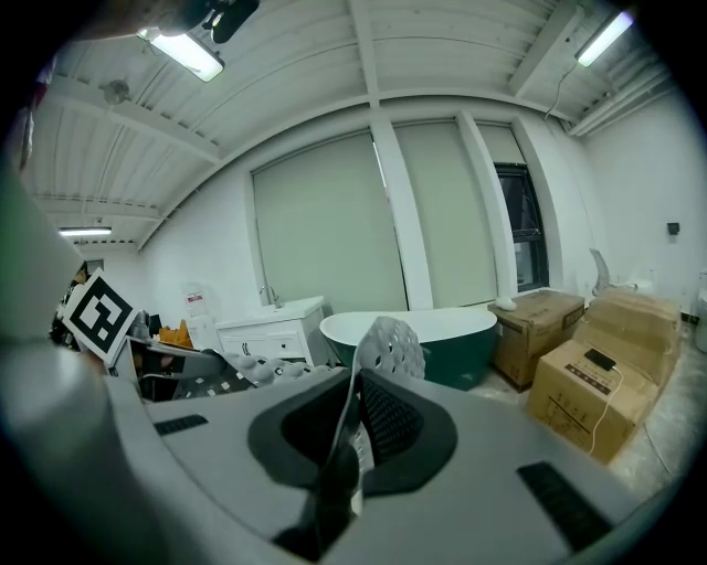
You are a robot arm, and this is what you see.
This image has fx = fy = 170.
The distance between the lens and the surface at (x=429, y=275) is 161 centimeters.
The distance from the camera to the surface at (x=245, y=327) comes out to 123 centimeters.
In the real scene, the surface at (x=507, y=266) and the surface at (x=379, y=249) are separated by 132 centimeters, point to point.
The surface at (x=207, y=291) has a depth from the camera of 181 centimeters.
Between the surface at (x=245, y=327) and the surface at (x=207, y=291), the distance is 127 centimeters.
